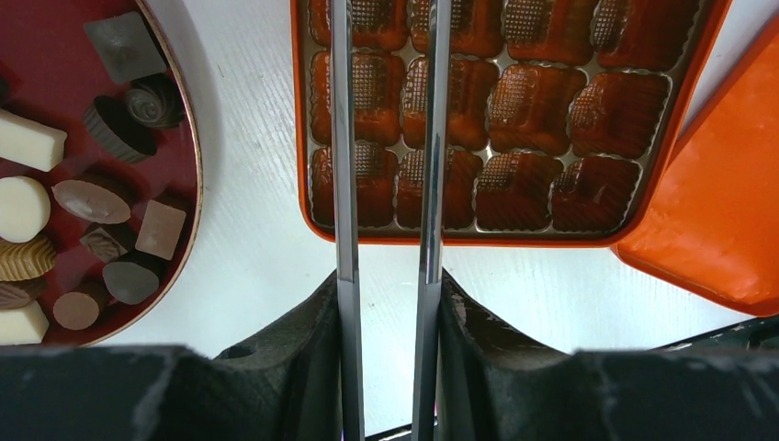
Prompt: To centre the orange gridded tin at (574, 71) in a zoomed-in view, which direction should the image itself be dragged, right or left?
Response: left

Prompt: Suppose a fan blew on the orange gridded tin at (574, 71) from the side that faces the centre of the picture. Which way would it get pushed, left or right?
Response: right

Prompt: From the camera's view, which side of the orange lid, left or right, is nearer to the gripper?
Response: left

